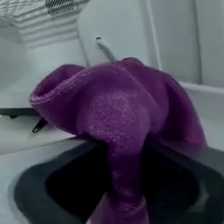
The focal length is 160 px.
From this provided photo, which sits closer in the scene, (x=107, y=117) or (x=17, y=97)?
(x=107, y=117)

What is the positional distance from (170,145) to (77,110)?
0.193 ft

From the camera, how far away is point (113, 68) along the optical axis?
0.09m

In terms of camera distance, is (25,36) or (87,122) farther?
(25,36)

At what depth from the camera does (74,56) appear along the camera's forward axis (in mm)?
433

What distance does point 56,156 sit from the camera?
2.99 inches

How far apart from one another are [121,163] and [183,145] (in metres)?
0.04

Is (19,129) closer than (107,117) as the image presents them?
No

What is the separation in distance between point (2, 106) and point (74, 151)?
35.6 cm

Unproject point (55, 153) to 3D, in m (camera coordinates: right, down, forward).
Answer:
(-0.027, 0.021, 0.078)

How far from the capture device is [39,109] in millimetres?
104

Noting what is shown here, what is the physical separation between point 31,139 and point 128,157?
0.791 ft

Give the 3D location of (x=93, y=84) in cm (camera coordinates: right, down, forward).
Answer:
(-1.1, -1.6, 9.5)

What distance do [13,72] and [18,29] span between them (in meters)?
0.14

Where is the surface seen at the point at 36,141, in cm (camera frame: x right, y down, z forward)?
(-12.9, 5.5, 27.7)

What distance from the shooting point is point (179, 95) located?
0.325ft

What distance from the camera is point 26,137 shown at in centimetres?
29.3

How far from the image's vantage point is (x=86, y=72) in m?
0.09

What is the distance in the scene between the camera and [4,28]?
36.8 cm

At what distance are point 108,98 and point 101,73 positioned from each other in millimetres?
16

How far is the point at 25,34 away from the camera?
426 mm
